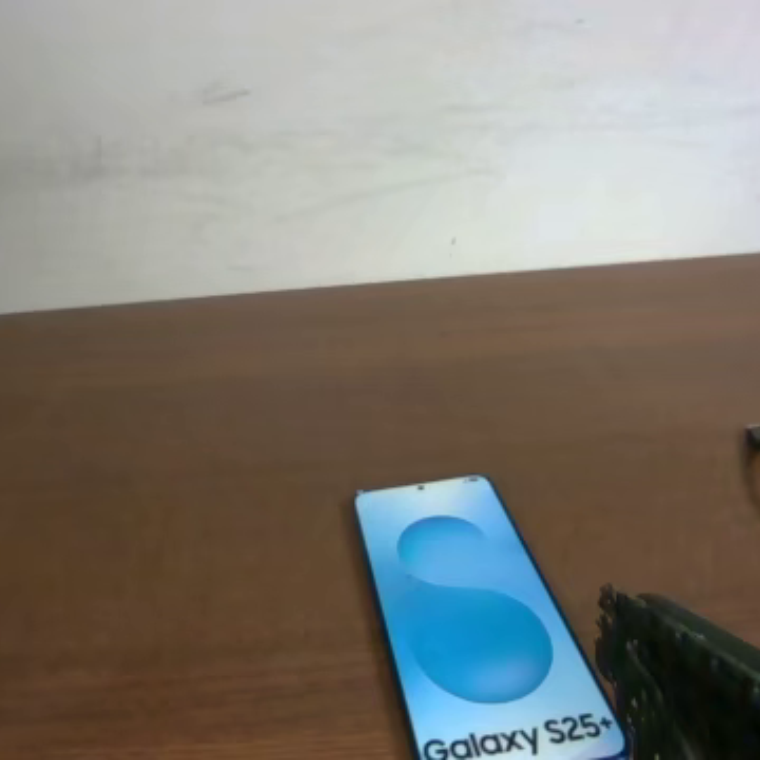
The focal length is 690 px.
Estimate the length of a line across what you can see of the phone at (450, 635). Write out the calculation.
Physical size ≈ 7.5 cm
Opposite edges: (389, 652), (559, 607)
Size in pixels = √((559 - 389)² + (652 - 607)²) = 176 px
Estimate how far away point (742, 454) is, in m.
0.38
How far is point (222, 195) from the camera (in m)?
0.58
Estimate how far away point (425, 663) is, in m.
0.27
